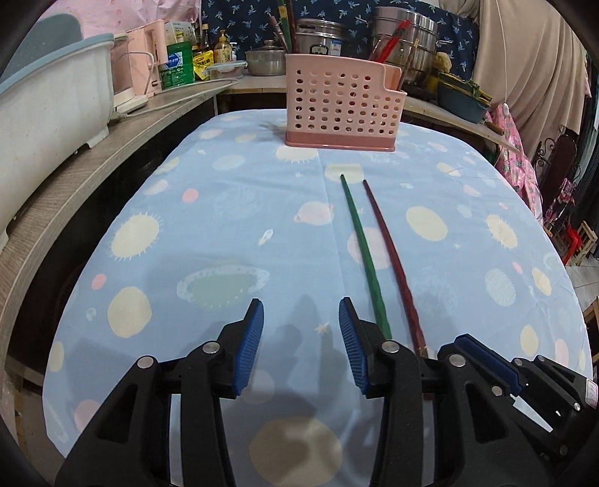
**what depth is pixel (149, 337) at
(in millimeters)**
135

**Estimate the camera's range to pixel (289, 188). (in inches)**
10.0

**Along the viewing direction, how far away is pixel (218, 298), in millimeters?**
163

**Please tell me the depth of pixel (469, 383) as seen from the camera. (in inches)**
2.0

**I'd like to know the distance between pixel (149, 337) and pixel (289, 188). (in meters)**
0.205

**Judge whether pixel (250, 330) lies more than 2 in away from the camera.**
yes

